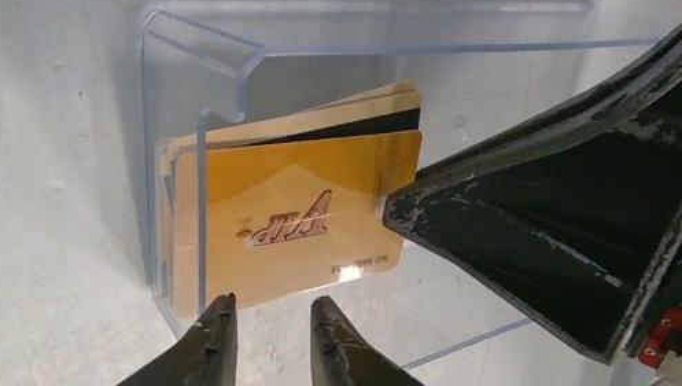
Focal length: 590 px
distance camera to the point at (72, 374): 17.8 cm
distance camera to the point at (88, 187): 16.0 cm
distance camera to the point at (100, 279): 17.2 cm
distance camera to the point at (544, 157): 16.3 cm
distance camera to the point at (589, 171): 15.7 cm
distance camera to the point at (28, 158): 14.8 cm
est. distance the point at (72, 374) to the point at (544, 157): 15.5 cm
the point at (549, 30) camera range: 24.8 cm
